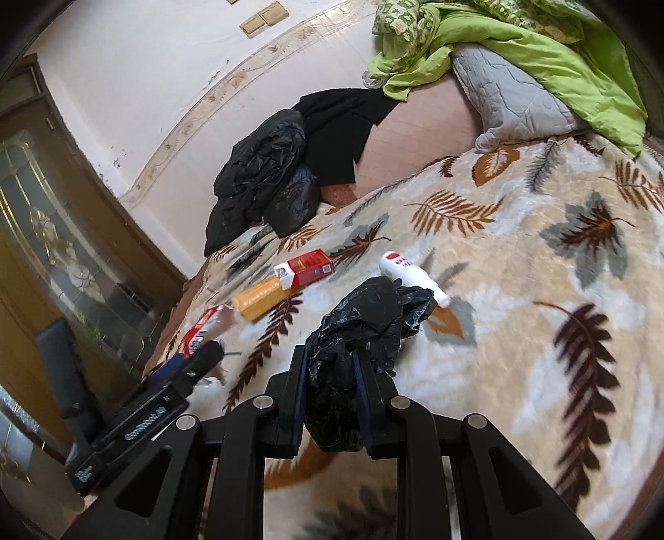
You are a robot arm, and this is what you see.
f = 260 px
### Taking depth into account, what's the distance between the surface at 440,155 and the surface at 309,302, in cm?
approximately 48.5 cm

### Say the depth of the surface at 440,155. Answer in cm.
approximately 52.5 cm

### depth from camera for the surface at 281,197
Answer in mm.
approximately 616 mm

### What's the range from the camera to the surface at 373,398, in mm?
approximately 79 mm

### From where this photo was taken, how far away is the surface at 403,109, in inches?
approximately 19.9 in

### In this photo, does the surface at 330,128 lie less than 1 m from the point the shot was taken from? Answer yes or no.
yes

